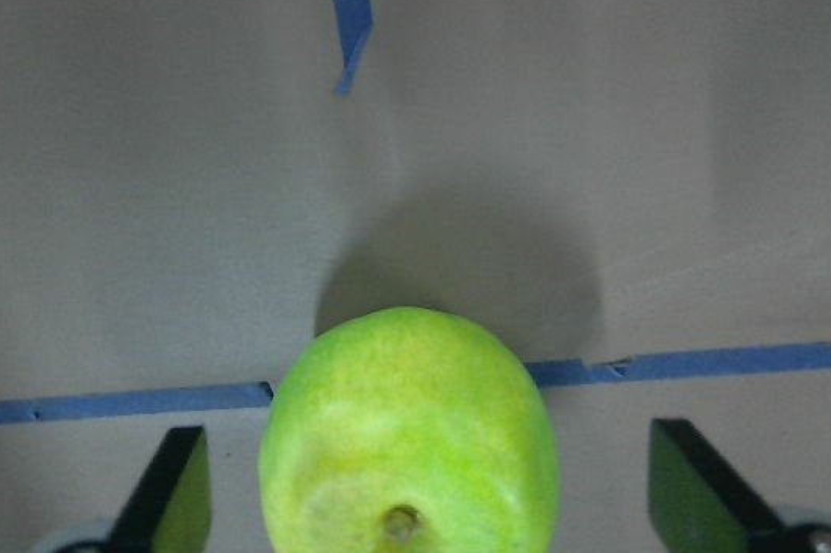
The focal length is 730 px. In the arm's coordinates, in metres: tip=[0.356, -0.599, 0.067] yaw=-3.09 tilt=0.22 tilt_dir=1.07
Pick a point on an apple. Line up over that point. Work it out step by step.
Apple: at (410, 438)
Spot straight below the gripper: (427, 384)
Offset right in the picture ≈ -0.004 m
Offset up in the picture ≈ -0.011 m
Picture right, in the arm's axes = (cos(yaw), sin(yaw)) = (cos(-3.09), sin(-3.09)) = (-0.999, -0.052)
Picture up, in the arm's axes = (-sin(yaw), cos(yaw)) = (0.052, -0.999)
Move = offset right · picture right + offset up · picture up = -0.004 · (-0.999, -0.052) + (-0.011) · (0.052, -0.999) = (0.003, 0.011) m
Goal = tip + move = (0.356, -0.599) + (0.003, 0.011) = (0.359, -0.588) m
Distance to move = √(0.003² + 0.011²) = 0.011 m
Lined up before the move (within 0.02 m)? 0.011 < 0.02, so yes
